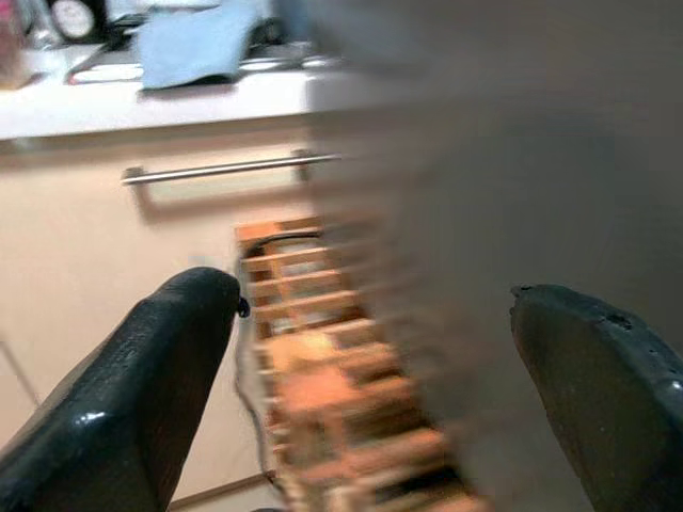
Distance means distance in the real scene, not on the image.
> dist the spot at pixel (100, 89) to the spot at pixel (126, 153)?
Measured in 3D, the distance from the spot at pixel (100, 89) to the spot at pixel (126, 153) is 6.5 cm.
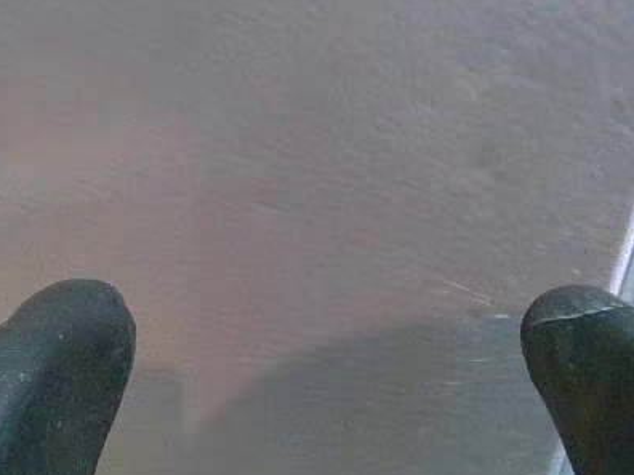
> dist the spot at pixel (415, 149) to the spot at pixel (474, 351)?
Measured in 3D, the distance from the spot at pixel (415, 149) to the spot at pixel (474, 351) is 4.4 cm.
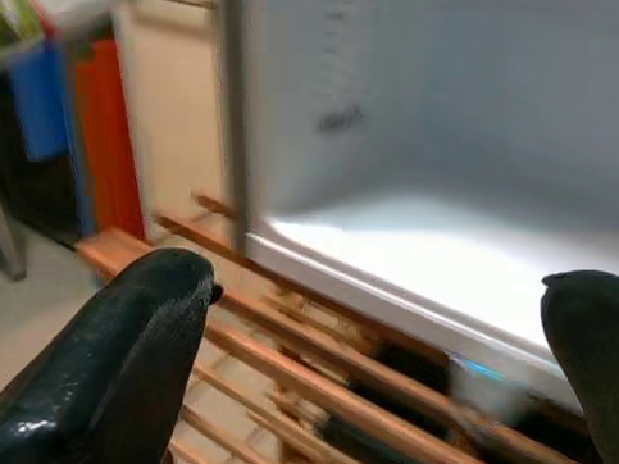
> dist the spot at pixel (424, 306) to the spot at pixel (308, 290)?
Measured in 3D, the distance from the spot at pixel (424, 306) to the spot at pixel (308, 290) is 8.5 cm.
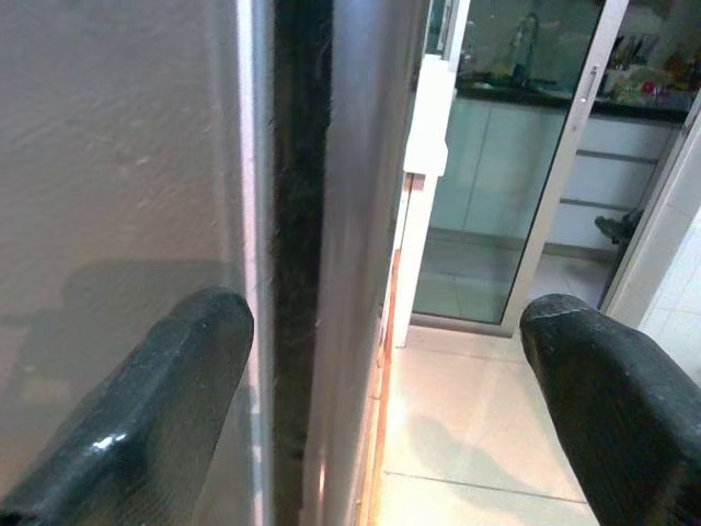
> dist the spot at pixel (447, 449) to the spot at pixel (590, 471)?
Measured in 3D, the distance from the spot at pixel (447, 449) to the spot at pixel (590, 471) is 109.7 cm.
